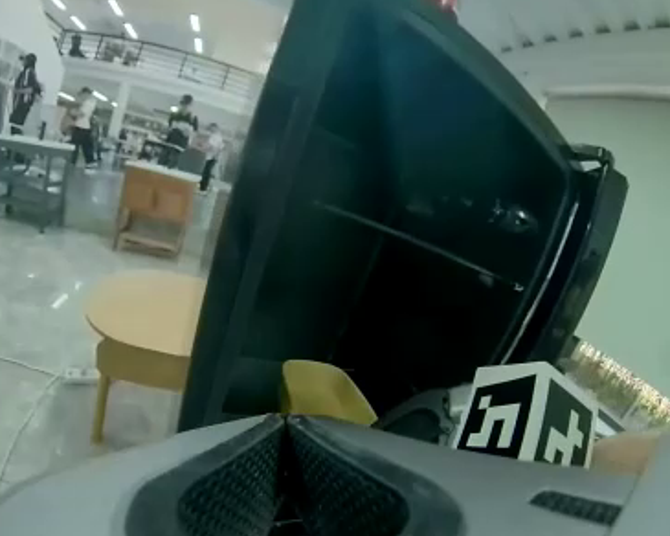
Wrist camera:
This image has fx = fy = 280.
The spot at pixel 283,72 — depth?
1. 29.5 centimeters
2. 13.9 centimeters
2. 13.9 centimeters
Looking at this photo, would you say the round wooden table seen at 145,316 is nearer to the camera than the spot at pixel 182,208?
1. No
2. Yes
2. Yes
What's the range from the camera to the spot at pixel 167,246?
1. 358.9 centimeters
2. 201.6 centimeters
2. 201.6 centimeters
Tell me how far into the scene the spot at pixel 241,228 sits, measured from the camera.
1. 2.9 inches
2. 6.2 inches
2. 6.2 inches
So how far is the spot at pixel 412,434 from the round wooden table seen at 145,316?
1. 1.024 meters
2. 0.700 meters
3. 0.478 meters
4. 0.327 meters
2. 0.700 meters
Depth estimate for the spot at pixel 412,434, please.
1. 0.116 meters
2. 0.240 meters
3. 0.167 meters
2. 0.240 meters
